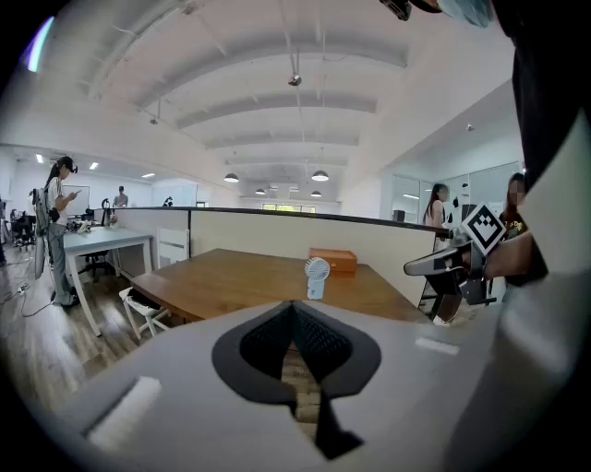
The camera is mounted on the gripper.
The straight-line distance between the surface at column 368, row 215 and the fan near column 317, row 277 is 4.18 meters.
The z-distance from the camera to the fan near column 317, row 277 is 0.41 meters.
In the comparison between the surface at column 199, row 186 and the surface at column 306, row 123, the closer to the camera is the surface at column 306, row 123.
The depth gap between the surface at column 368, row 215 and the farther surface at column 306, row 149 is 0.59 meters.
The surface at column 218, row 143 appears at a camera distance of 4.01 meters.
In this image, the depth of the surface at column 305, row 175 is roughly 5.82 meters.
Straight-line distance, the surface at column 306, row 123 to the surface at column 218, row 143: 3.06 meters.
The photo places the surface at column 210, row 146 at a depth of 4.06 meters.
